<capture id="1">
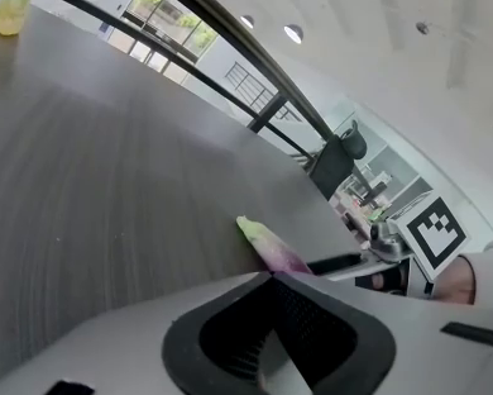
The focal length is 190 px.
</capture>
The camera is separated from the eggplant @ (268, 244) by twenty-four centimetres.
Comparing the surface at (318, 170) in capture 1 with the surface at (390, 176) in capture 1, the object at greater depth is the surface at (390, 176) in capture 1.
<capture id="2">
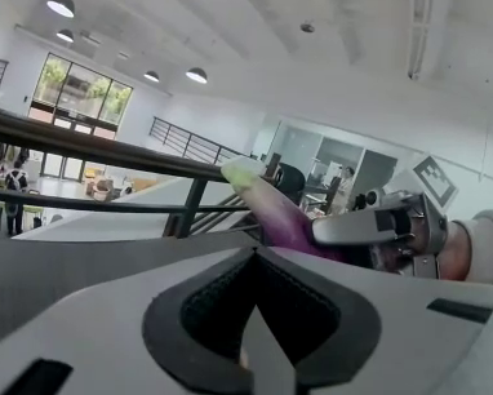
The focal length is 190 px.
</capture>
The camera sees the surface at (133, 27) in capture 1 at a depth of forty-two centimetres.
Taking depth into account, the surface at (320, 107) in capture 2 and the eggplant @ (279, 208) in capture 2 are three hundred ninety-one centimetres apart.
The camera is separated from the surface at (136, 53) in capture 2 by four hundred seventy centimetres.
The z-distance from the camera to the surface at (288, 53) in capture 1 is four hundred sixty-two centimetres.
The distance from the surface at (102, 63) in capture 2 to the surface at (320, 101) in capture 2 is six hundred fifty-eight centimetres.
